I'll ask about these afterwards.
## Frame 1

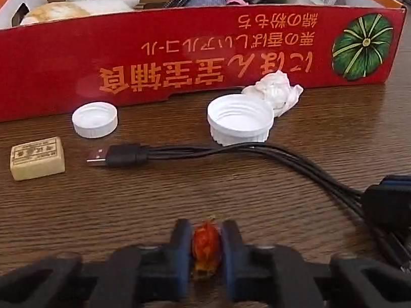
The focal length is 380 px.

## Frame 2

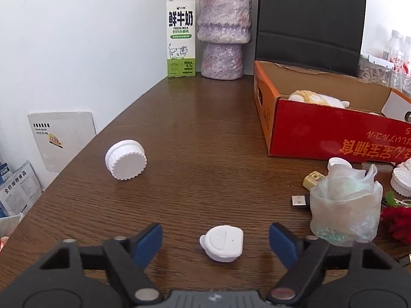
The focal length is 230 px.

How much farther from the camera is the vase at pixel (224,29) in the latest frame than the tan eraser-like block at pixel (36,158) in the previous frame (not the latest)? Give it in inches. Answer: 10.0 inches.
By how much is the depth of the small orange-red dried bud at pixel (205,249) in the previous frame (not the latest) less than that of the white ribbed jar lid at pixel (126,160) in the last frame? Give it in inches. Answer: 2.6 inches.
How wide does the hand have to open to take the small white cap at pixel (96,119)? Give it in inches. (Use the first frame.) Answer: 1.2 inches.
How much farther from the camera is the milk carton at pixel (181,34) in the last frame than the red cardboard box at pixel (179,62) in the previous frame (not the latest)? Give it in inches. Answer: 9.7 inches.
